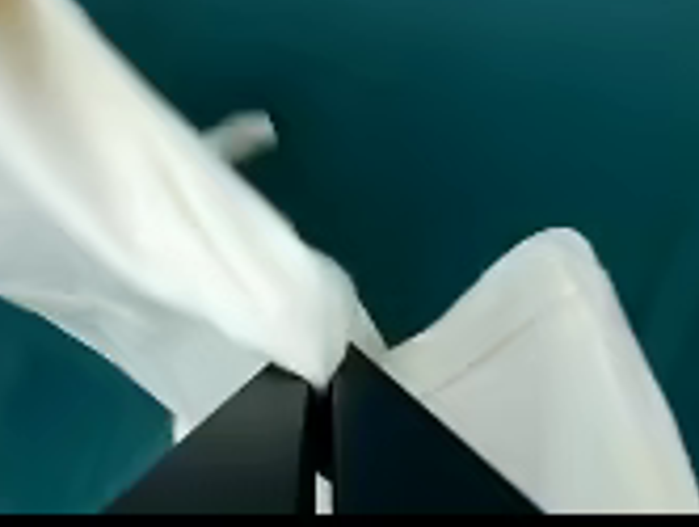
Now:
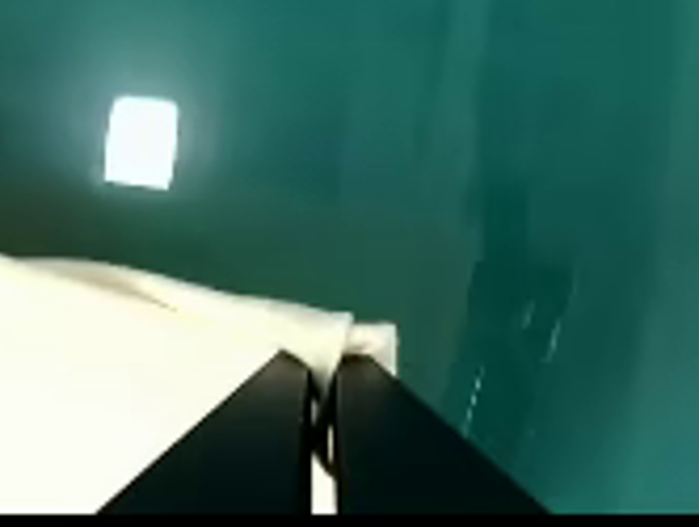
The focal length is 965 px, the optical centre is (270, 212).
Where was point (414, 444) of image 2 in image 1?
on the gripper
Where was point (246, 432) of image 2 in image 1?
on the gripper
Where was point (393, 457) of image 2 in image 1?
on the gripper
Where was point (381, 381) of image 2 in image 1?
on the gripper
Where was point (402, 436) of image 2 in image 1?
on the gripper
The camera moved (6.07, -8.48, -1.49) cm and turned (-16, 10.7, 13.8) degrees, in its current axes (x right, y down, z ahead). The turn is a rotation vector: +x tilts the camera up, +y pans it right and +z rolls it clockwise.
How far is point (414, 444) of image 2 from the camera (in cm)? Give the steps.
Same point in image 1: it moves with the camera, so can't triangulate
Estimated depth ≈ 12.1 cm
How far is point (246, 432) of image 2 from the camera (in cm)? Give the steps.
Same point in image 1: it moves with the camera, so can't triangulate
Estimated depth ≈ 12.5 cm
